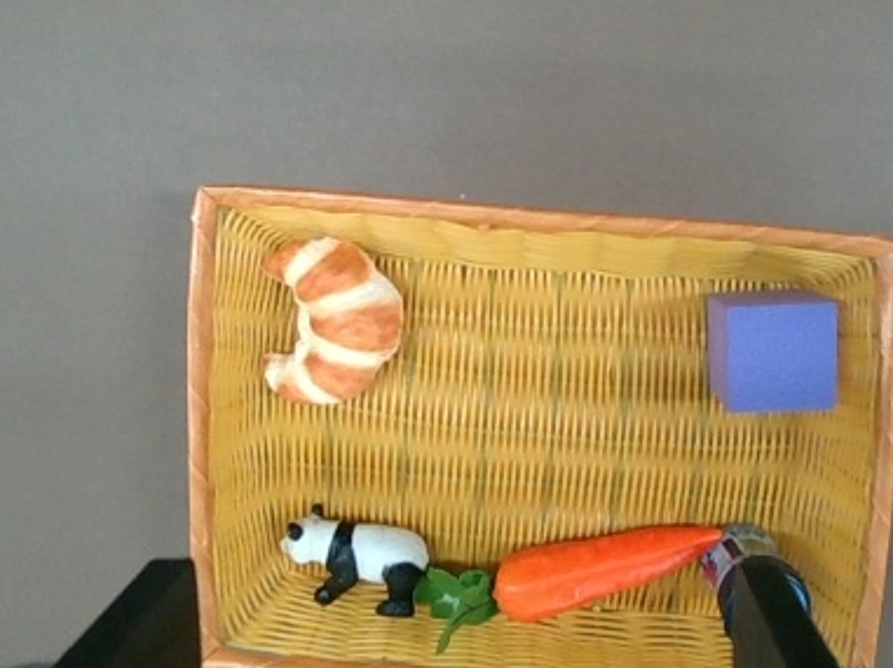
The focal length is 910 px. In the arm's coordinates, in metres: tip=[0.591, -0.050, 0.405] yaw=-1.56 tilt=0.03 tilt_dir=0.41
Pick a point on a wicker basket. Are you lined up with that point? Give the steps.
Wicker basket: pixel (544, 409)
Spot straight below the gripper: (516, 336)
Gap right in the picture ≈ 0.018 m
Gap up in the picture ≈ -0.046 m
Picture right, in the arm's axes = (cos(yaw), sin(yaw)) = (cos(-1.56), sin(-1.56)) = (0.011, -1.000)
Picture up, in the arm's axes = (-sin(yaw), cos(yaw)) = (1.000, 0.011)
Move = gap right × picture right + gap up × picture up = 0.018 × (0.011, -1.000) + (-0.046) × (1.000, 0.011) = (-0.046, -0.019) m
Target = tip + move = (0.591, -0.050) + (-0.046, -0.019) = (0.545, -0.069) m
Distance to move = √((-0.046)² + (-0.019)²) = 0.050 m
Lined up (within 0.02 m)? 0.050 ≥ 0.02, so no
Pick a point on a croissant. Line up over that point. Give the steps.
Croissant: pixel (352, 315)
Spot straight below the gripper: (516, 336)
Gap right in the picture ≈ -0.092 m
Gap up in the picture ≈ 0.019 m
Picture right, in the arm's axes = (cos(yaw), sin(yaw)) = (cos(-1.56), sin(-1.56)) = (0.011, -1.000)
Picture up, in the arm's axes = (-sin(yaw), cos(yaw)) = (1.000, 0.011)
Move = gap right × picture right + gap up × picture up = -0.092 × (0.011, -1.000) + 0.019 × (1.000, 0.011) = (0.018, 0.092) m
Target = tip + move = (0.591, -0.050) + (0.018, 0.092) = (0.609, 0.042) m
Distance to move = √(0.018² + 0.092²) = 0.094 m
Lined up before moving (within 0.02 m)? 0.094 ≥ 0.02, so no
